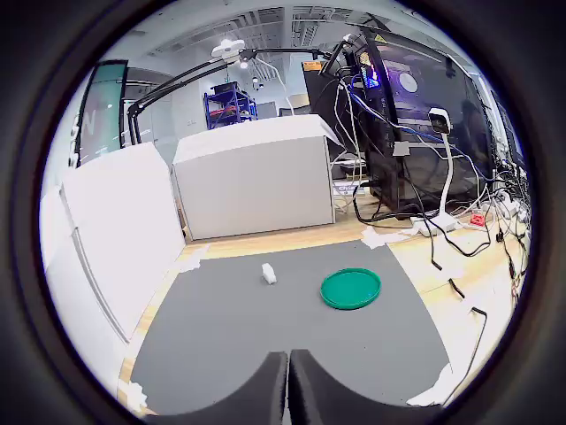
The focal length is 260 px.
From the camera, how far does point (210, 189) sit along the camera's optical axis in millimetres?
525

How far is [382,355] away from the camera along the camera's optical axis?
0.20 meters

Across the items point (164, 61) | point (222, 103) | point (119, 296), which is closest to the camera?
point (119, 296)

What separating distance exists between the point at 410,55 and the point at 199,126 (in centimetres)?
453.0

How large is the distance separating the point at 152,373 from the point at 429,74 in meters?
0.79

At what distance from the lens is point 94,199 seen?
0.766 feet

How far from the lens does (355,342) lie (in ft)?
0.77

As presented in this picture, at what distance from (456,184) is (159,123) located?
15.103 feet

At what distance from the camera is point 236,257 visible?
1.557 ft

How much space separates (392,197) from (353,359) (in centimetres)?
40.8

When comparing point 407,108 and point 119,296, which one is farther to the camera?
point 407,108

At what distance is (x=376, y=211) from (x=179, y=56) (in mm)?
4914

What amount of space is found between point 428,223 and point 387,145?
19.1cm

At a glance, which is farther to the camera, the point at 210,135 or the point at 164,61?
the point at 164,61

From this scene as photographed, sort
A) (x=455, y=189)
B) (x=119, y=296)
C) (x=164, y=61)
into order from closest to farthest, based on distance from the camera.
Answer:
(x=119, y=296), (x=455, y=189), (x=164, y=61)

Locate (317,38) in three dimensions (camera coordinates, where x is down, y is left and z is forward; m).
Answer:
(-3.435, -0.610, 3.273)

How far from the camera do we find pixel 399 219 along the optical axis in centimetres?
50.4

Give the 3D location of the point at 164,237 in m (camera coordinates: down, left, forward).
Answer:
(0.037, 0.250, 0.458)

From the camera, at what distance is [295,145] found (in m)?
0.48

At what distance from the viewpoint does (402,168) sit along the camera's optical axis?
467 millimetres

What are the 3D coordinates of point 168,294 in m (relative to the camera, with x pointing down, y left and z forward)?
(0.132, 0.206, 0.374)

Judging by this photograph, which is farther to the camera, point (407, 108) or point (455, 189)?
point (455, 189)

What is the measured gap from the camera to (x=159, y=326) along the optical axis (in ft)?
0.96
